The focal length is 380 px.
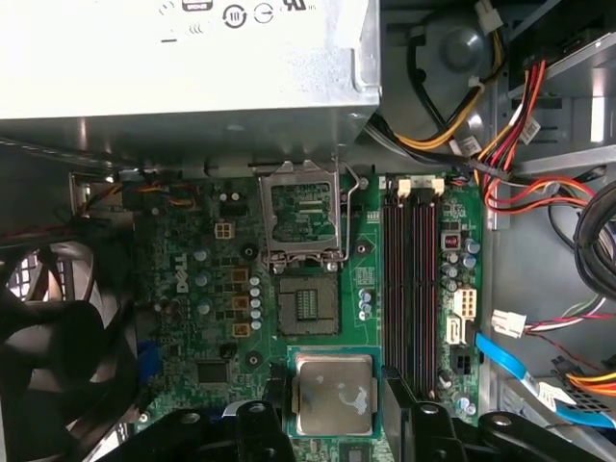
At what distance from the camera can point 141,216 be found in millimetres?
248

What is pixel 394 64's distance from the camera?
251 mm

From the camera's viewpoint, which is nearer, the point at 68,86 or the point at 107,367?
the point at 68,86

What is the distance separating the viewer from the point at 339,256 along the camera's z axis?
0.249 meters

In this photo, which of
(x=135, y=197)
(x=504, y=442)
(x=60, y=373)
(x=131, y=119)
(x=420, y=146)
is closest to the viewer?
(x=504, y=442)

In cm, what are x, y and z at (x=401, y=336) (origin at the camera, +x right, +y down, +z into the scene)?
(6.3, 6.7, 25.4)

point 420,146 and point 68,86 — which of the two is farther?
point 420,146

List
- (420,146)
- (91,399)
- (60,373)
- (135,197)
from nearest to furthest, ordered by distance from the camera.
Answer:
(60,373), (91,399), (420,146), (135,197)

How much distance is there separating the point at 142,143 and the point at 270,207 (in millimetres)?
94

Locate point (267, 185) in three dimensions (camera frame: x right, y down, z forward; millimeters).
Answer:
(-26, -32, 240)

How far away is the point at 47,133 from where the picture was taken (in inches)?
5.23

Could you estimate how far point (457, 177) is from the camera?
9.34 inches

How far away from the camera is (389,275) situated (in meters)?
0.250

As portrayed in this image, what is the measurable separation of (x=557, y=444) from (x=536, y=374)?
0.703ft

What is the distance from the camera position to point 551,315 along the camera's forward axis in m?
0.269

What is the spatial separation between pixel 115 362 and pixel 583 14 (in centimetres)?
28.9

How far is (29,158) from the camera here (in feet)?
0.563

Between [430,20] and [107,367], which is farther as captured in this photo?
[430,20]

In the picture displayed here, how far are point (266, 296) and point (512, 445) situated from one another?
18.1 cm

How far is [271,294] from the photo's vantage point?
25.5cm

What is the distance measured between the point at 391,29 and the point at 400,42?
0.035ft

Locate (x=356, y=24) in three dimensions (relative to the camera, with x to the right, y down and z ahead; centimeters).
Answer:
(1.4, -5.9, 10.6)

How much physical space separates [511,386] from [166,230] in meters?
0.256
